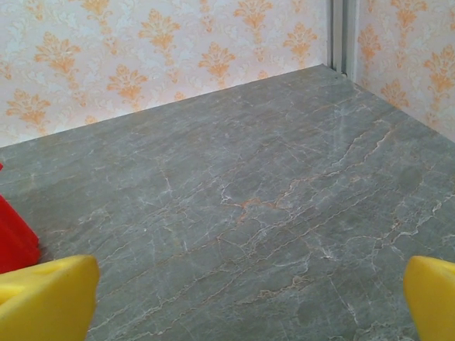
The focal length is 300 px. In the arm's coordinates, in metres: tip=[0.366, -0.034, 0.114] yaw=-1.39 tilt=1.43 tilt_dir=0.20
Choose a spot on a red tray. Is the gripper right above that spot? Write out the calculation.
Red tray: pixel (16, 238)
Spot straight below the gripper: below the picture
Gap right in the picture ≈ -0.183 m
Gap up in the picture ≈ 0.089 m
Picture right, in the arm's axes = (cos(yaw), sin(yaw)) = (cos(-1.39), sin(-1.39)) = (0.180, -0.984)
Picture up, in the arm's axes = (-sin(yaw), cos(yaw)) = (0.984, 0.180)
Move = gap right · picture right + gap up · picture up = -0.183 · (0.180, -0.984) + 0.089 · (0.984, 0.180) = (0.055, 0.196) m
Goal = tip + move = (0.366, -0.034) + (0.055, 0.196) = (0.421, 0.162) m
Length of the move = √(0.055² + 0.196²) = 0.204 m
Lined up (within 0.02 m)? 0.204 ≥ 0.02, so no
